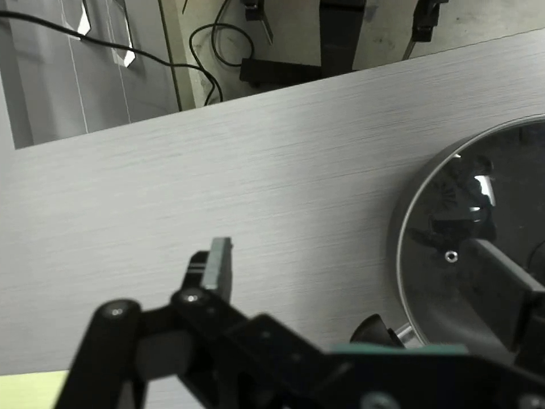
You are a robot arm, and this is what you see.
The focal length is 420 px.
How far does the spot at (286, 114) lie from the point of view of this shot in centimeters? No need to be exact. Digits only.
48
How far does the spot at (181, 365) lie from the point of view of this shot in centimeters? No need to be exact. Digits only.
11
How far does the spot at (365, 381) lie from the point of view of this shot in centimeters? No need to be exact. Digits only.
8
